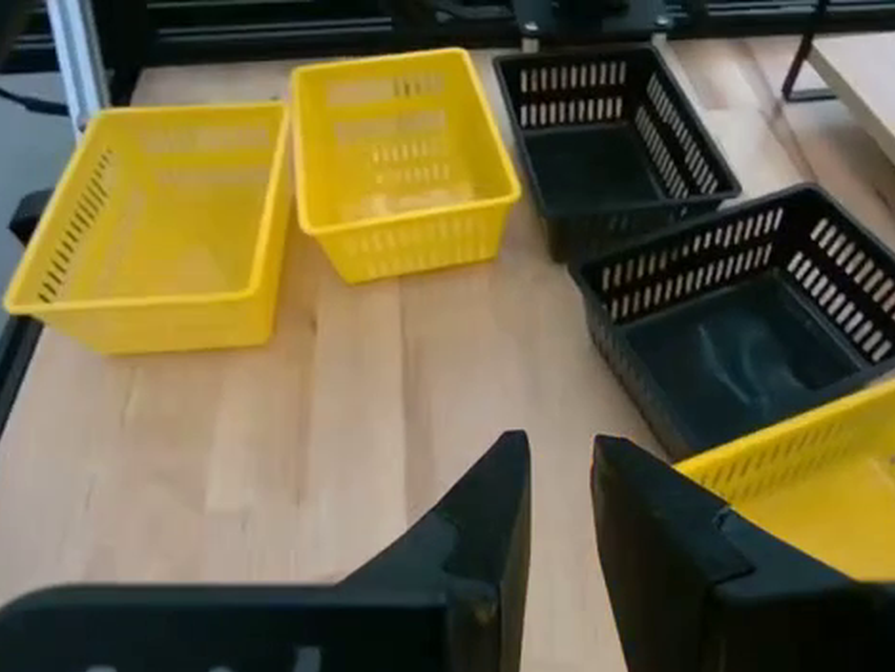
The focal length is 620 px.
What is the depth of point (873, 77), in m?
0.418
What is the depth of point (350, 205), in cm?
40.3
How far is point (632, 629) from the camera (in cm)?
8.3
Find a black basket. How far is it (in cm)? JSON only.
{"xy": [624, 165], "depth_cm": 43.0}
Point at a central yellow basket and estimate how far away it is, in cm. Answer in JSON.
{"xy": [888, 480], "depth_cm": 29.3}
